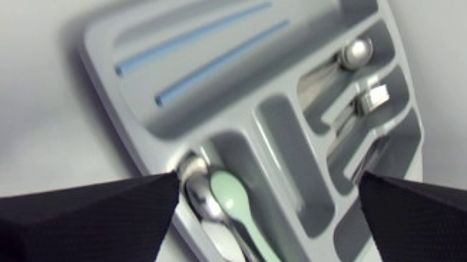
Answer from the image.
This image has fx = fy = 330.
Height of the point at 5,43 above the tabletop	0 mm.
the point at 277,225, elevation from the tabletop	28 mm.
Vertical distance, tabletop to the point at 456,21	118 mm.
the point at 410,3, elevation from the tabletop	36 mm.
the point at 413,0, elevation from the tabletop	46 mm.
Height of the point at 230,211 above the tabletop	22 mm.
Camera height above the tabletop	200 mm.
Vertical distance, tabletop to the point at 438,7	92 mm.
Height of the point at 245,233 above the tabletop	17 mm.
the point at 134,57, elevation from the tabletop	0 mm.
